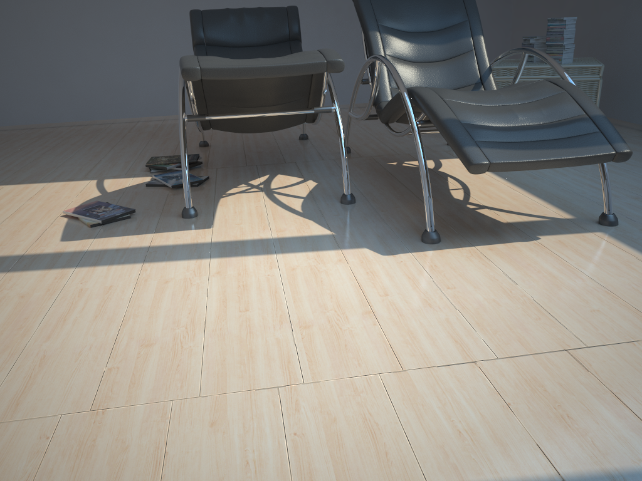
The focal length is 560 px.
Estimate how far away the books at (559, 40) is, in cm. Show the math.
Edge pixels: (565, 17), (562, 65)
Actual size: about 32.5 cm
Size in the image = sqrt((565 - 562)^2 + (65 - 17)^2) = 48 px
Distance = focal length * actual size / size in the image = 560 * 32.5 / 48 = 379.2 cm
